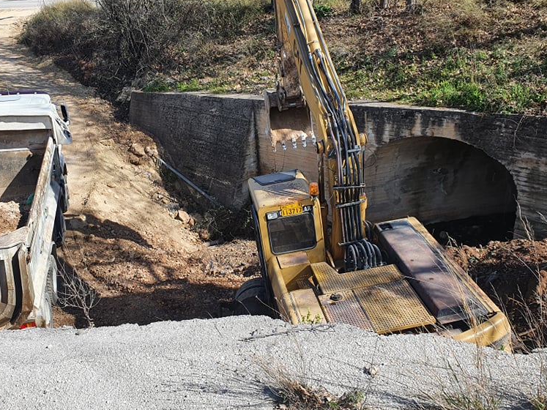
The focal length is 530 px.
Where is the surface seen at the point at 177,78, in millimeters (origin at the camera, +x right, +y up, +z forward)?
(-2908, 3829, 15885)

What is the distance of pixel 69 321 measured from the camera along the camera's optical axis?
792cm

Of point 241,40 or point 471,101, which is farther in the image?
point 241,40

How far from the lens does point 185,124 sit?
14.5m

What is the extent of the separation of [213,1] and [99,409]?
16.9 meters

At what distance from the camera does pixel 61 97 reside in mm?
16813

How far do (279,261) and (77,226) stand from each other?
5400 millimetres

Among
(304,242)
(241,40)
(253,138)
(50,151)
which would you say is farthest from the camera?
(241,40)

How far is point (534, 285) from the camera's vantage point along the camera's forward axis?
821 centimetres

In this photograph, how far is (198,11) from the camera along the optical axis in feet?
60.1

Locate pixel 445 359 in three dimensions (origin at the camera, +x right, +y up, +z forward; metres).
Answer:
(1.46, -1.31, 4.59)

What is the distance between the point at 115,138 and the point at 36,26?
10.1m

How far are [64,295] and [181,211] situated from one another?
15.8 feet

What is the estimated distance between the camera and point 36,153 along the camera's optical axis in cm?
1006

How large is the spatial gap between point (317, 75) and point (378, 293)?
9.00ft

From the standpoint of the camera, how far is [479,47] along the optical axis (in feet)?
41.5

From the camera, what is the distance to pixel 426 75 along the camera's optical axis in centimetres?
1226

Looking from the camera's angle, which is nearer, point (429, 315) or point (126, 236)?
point (429, 315)

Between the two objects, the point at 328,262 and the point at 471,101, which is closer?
the point at 328,262

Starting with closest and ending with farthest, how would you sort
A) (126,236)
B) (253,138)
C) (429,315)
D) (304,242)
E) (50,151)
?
(429,315)
(304,242)
(50,151)
(126,236)
(253,138)

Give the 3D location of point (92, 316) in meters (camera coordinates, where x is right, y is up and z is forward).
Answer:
(-2.92, -1.80, 8.55)

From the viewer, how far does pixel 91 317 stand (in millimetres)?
8472

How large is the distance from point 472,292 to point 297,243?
2.21 metres
